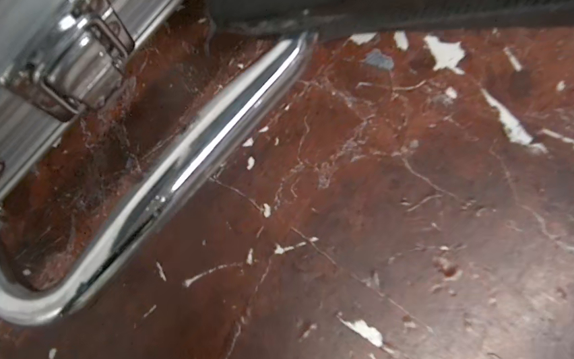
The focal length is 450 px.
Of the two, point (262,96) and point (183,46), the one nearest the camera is point (262,96).
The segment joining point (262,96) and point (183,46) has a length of 5.4 cm.
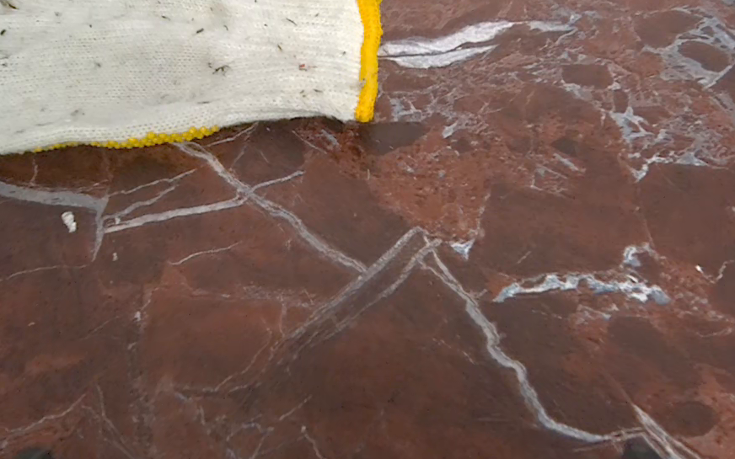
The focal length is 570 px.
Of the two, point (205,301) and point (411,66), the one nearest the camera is point (205,301).
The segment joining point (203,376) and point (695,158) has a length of 19.0 cm.
